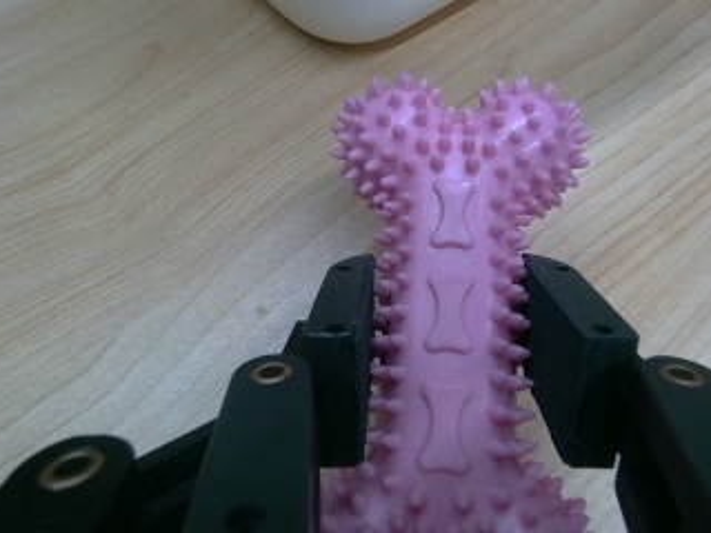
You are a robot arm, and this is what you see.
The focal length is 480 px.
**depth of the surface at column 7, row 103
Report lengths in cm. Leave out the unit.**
18.1

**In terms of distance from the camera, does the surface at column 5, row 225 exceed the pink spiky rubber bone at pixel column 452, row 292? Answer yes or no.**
yes

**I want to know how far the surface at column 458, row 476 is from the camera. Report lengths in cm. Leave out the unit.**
6.7

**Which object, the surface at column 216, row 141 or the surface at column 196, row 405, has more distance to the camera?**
surface at column 216, row 141

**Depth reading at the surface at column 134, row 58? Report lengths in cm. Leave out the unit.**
18.5

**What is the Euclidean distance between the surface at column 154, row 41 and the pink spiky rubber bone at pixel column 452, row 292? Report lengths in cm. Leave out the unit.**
16.8

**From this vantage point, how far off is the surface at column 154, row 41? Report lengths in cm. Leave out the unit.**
18.8

